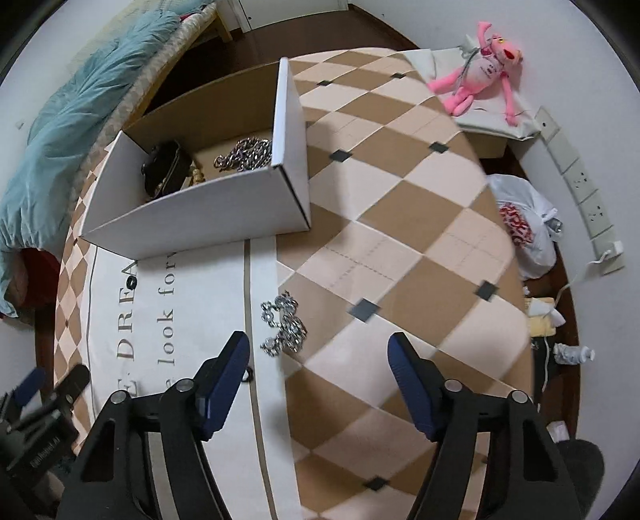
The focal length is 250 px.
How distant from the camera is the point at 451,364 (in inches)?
5.00

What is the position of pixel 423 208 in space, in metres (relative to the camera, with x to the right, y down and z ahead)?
(0.073, -0.044, 0.156)

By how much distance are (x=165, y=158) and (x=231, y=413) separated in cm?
23.4

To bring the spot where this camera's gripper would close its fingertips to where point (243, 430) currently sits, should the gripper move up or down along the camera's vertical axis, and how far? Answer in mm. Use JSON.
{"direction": "down", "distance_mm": 71}

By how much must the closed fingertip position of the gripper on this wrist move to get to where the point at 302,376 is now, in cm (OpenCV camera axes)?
(-1.1, 2.7, 1.3)

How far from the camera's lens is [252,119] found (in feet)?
0.612

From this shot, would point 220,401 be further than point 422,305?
No

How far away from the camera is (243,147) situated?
19.4 cm

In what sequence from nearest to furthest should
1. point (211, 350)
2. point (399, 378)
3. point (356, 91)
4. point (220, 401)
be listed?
point (220, 401), point (399, 378), point (211, 350), point (356, 91)

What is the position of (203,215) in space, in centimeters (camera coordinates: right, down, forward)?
(-6.8, -3.3, 13.1)

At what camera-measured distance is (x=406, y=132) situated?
0.176m

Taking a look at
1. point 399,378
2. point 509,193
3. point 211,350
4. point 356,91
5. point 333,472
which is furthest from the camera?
point 509,193

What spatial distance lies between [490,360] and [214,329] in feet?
0.614

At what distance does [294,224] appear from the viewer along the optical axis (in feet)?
0.507

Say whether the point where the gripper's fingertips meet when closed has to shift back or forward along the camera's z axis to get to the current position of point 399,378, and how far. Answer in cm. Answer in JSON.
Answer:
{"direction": "back", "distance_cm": 3.2}

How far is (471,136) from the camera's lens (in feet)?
1.554

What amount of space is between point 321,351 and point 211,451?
4.64 inches

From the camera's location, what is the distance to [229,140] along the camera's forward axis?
0.205 m

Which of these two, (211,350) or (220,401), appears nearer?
(220,401)

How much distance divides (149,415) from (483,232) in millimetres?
208

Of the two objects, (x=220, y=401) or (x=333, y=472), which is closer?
(x=220, y=401)

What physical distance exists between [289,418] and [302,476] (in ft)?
0.151

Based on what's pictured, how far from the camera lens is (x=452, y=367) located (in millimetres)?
126

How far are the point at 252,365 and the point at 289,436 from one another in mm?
53

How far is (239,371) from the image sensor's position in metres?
0.099

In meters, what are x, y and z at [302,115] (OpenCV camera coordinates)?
(-0.013, -0.135, 0.183)

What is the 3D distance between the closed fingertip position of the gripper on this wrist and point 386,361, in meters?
0.043
